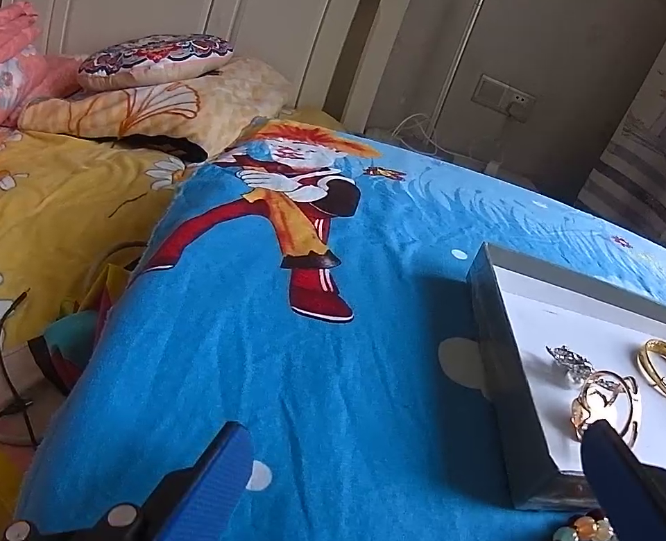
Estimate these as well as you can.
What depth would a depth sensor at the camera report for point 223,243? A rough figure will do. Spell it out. ten inches
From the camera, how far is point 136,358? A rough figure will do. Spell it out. seven inches
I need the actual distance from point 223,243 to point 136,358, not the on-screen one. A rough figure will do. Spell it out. four inches
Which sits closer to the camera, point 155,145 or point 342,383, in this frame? point 342,383
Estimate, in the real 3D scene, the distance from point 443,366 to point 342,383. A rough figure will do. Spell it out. two inches
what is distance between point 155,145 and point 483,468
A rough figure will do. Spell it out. thirty-two inches
